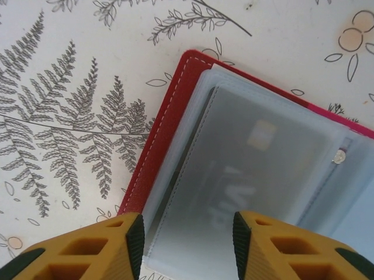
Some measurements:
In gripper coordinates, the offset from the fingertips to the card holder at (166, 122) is 1.0cm to the left, 3.3cm up and 2.8cm forward.
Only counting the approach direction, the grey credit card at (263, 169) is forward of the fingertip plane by 1.4cm.
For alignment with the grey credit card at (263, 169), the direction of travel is right.
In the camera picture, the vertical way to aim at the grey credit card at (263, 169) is up.
